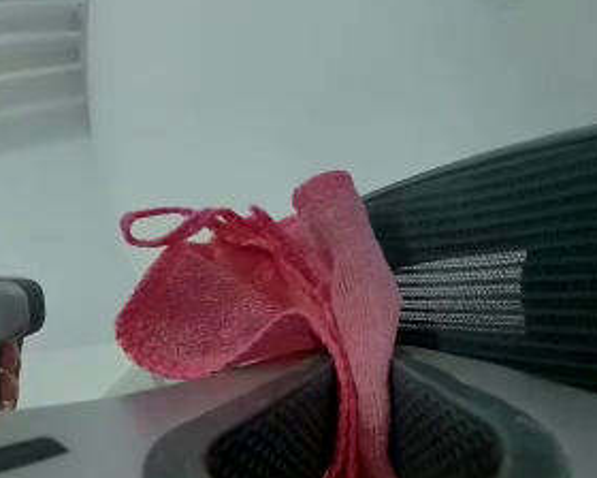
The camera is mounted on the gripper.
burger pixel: no burger visible
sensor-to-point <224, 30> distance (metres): 0.36
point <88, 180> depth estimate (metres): 1.38
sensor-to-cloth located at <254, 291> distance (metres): 0.12
